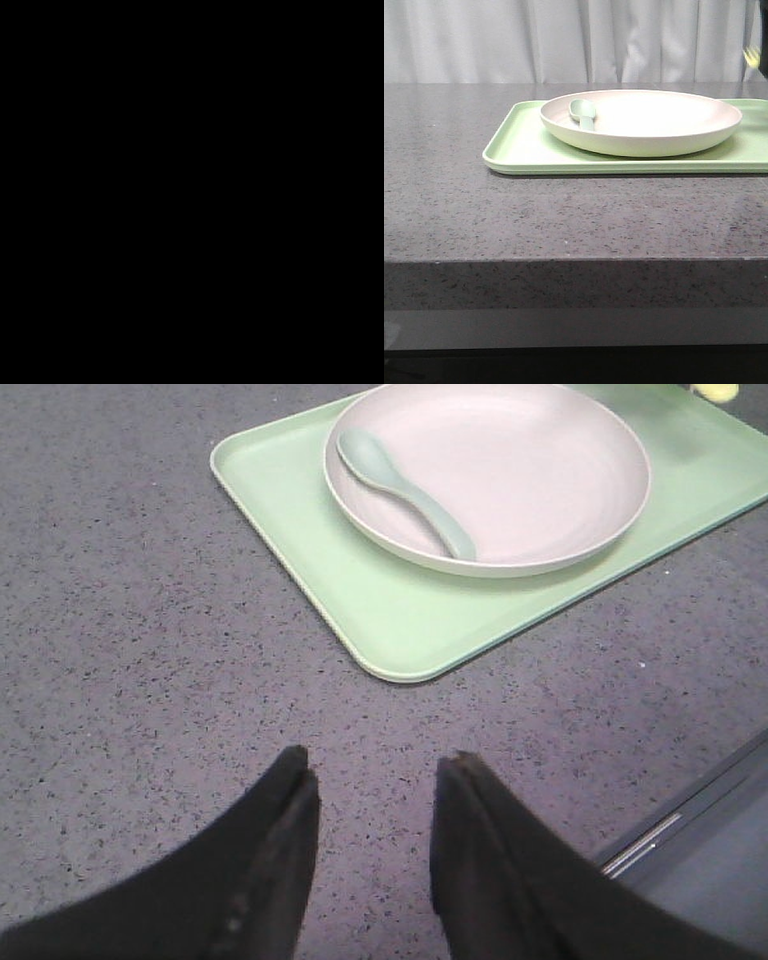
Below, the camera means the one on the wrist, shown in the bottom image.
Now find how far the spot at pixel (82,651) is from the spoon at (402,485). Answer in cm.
23 centimeters

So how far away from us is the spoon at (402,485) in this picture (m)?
0.43 meters

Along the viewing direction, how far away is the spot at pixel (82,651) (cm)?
37 centimeters

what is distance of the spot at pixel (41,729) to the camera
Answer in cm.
34 centimeters

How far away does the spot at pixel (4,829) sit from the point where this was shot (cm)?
30 centimeters

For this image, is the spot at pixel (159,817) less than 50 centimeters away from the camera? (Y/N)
Y

